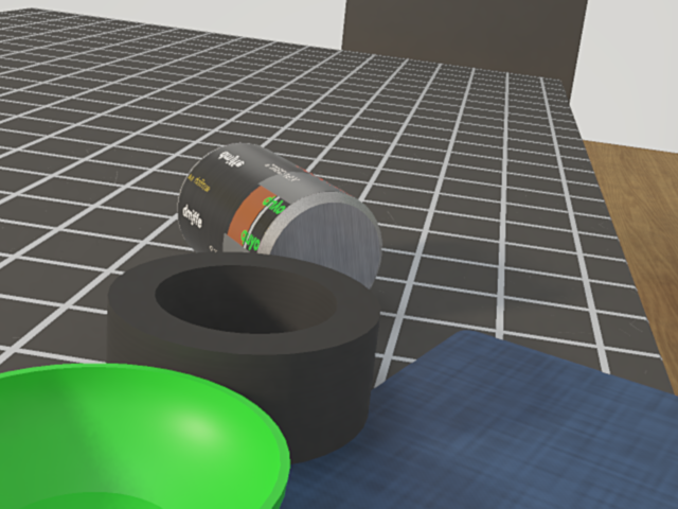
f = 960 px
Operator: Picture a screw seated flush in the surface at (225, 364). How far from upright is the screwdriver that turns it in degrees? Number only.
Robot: 90
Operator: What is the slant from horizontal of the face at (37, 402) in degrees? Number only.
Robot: 66
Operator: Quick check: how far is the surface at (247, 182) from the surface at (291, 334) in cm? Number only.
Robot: 15.2
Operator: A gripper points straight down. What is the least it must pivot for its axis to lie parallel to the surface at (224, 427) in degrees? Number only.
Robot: 25
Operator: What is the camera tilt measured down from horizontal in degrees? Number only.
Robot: 19
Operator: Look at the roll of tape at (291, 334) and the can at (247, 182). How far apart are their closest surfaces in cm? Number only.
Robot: 0.8
